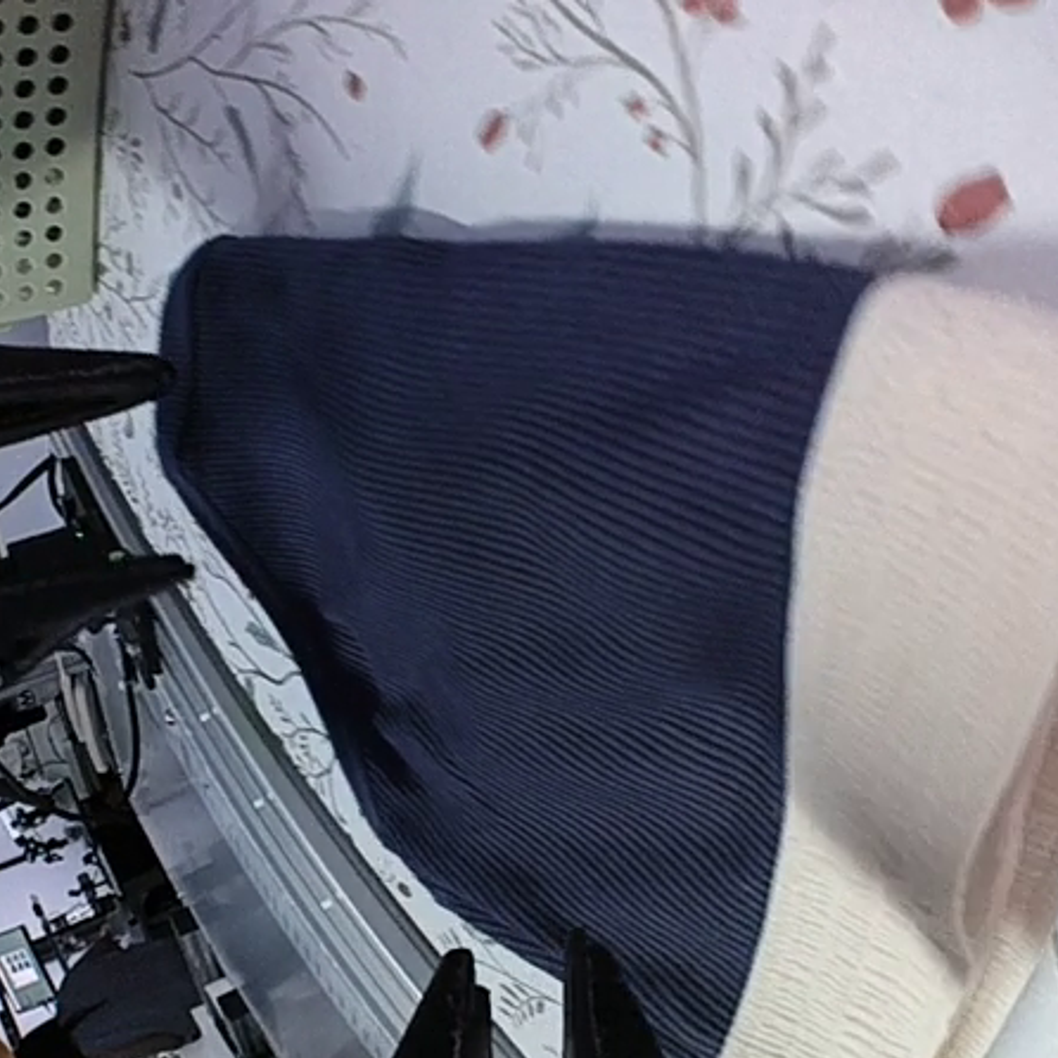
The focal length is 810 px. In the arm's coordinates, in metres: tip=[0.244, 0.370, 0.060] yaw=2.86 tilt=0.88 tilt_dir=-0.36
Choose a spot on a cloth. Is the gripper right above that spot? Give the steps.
Cloth: at (492, 473)
Going straight down, the gripper lands at: (735, 830)
Gap right in the image ≈ -0.051 m
Gap up in the image ≈ 0.048 m
Image right, in the arm's axes = (cos(yaw), sin(yaw)) = (cos(2.86), sin(2.86)) = (-0.961, 0.278)
Image up, in the arm's axes = (-sin(yaw), cos(yaw)) = (-0.278, -0.961)
Move = gap right × image right + gap up × image up = -0.051 × (-0.961, 0.278) + 0.048 × (-0.278, -0.961) = (0.036, -0.060) m
Goal = tip + move = (0.244, 0.370) + (0.036, -0.060) = (0.280, 0.310) m
Length of the move = √(0.036² + (-0.060)²) = 0.070 m
Lined up (within 0.02 m)? 0.070 ≥ 0.02, so no
